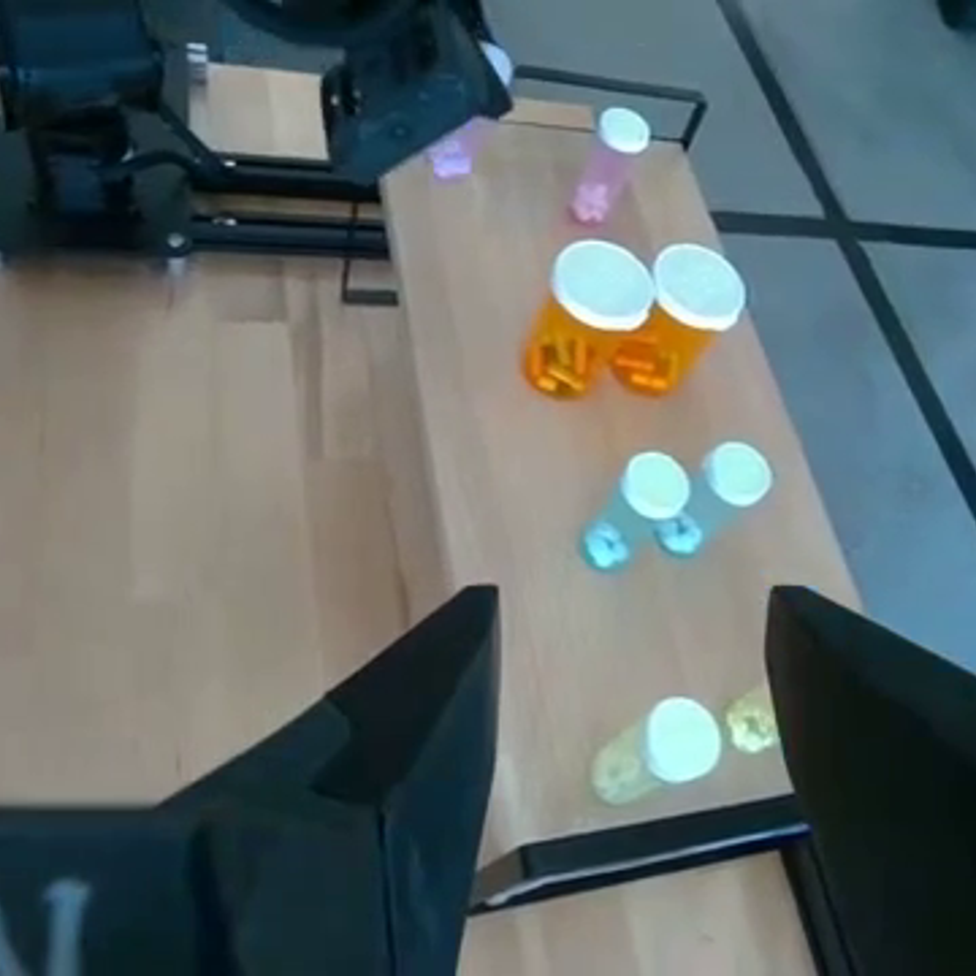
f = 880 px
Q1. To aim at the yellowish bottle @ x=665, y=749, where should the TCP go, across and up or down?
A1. Right by 3.0 centimeters, down by 12.9 centimeters.

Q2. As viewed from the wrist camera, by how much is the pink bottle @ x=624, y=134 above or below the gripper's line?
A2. Up by 6.5 centimeters.

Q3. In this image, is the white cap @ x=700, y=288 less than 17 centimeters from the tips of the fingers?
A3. No.

